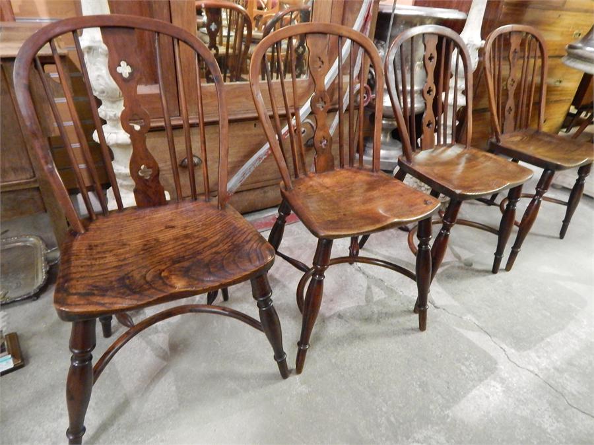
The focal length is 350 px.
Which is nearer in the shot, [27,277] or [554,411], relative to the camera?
[554,411]

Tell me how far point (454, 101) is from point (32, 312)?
2029 millimetres

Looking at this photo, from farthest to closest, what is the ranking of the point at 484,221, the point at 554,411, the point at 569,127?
the point at 569,127 → the point at 484,221 → the point at 554,411

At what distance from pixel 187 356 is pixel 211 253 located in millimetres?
565

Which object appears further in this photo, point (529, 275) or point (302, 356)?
point (529, 275)

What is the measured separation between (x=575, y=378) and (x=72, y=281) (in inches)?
65.4

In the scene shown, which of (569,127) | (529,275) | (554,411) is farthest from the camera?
(569,127)

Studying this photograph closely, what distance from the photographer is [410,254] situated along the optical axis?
187 centimetres

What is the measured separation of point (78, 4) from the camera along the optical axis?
1.38 meters

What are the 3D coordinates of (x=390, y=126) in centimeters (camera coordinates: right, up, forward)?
(55, 57, 211)

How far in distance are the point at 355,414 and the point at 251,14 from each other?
1.78m

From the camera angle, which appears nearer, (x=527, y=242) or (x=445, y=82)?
(x=445, y=82)

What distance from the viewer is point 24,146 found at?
115cm

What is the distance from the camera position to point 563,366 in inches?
52.6

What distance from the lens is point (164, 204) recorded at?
1141 millimetres

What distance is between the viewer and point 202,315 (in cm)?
145

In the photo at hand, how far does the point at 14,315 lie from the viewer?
136cm

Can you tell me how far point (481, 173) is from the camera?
4.63 feet

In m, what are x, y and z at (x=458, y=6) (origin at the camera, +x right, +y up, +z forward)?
(0.99, 1.33, 2.18)

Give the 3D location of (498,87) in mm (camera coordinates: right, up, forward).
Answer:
(1021, 685, 1797)

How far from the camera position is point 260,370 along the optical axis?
124cm

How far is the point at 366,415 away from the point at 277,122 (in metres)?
0.97

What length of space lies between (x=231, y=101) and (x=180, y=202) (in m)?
0.68
